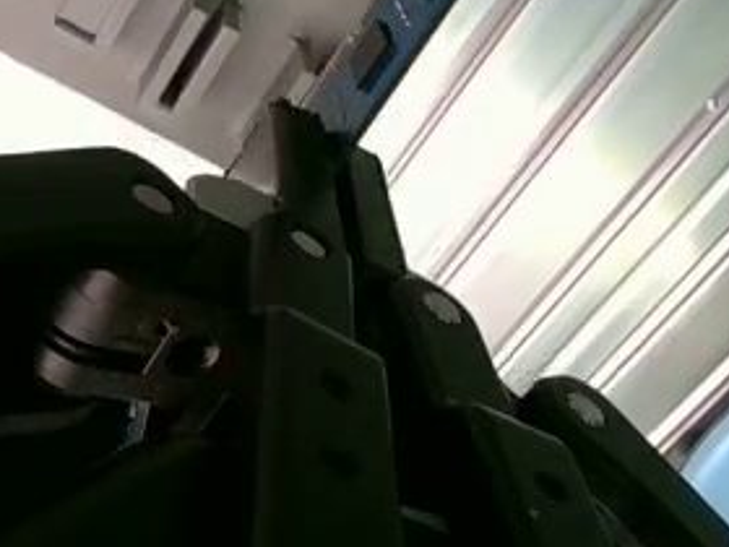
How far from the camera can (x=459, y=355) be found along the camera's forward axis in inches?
4.99

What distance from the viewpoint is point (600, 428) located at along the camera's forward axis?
0.129 m

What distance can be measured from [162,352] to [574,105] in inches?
9.91

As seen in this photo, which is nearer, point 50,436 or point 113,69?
point 50,436

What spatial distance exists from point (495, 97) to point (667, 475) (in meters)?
0.224

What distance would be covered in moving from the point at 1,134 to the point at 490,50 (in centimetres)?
15.8

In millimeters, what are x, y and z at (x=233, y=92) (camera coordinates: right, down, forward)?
(-41, -56, 316)

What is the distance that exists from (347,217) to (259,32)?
0.572 ft

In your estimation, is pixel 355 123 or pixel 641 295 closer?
pixel 355 123

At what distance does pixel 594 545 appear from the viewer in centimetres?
9.7

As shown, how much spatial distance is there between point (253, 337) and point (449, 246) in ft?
0.868

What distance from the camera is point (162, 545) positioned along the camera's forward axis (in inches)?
3.06

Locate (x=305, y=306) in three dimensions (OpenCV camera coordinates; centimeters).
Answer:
(-0.7, 0.4, 11.3)

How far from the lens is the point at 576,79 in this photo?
1.101ft

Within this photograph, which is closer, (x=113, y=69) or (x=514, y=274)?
(x=113, y=69)

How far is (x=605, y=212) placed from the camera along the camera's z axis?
1.191 ft

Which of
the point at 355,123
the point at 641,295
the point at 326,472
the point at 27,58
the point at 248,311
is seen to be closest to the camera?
the point at 326,472

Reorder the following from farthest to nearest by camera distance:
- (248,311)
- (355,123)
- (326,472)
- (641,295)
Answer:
1. (641,295)
2. (355,123)
3. (248,311)
4. (326,472)

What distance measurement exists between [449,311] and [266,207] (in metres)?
0.028

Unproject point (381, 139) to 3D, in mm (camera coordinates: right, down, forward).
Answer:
(5, -44, 339)

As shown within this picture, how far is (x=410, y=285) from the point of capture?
13.7cm

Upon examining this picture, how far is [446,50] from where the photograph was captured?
1.066ft

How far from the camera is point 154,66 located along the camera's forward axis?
0.292 meters
